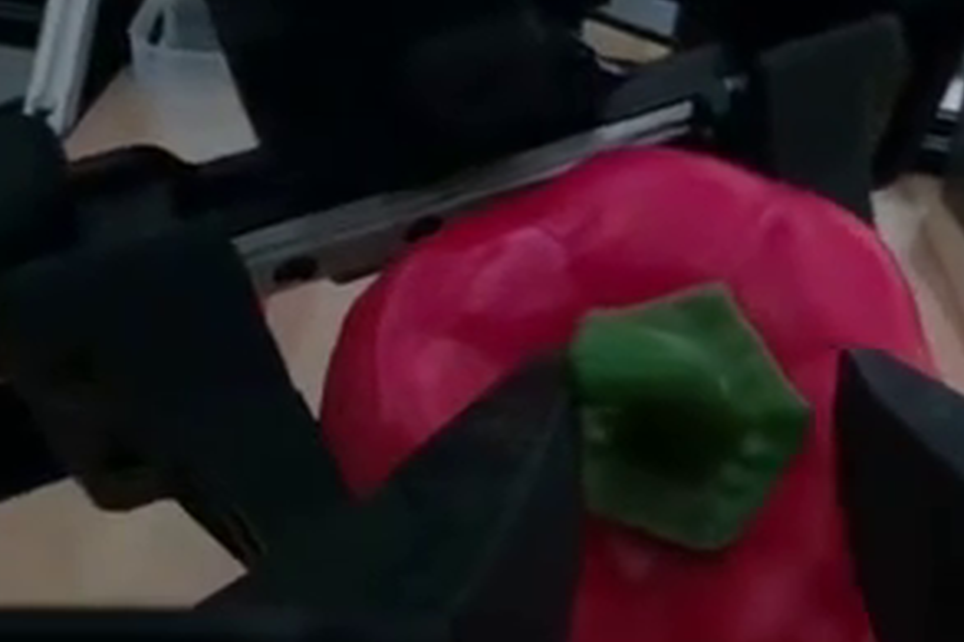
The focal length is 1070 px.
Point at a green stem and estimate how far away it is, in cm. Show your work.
Position in the image: (679, 413)
Edge pixels: (677, 298), (710, 552)
Apparent size = √((710 - 677)² + (552 - 298)²) = 256 px
Actual size ≈ 2.5 cm
Depth = focal length · actual size / apparent size = 1070 · 2.5 / 256 = 10.4 cm
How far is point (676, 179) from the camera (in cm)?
12.2
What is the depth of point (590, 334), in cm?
10.3
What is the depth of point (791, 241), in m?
0.12
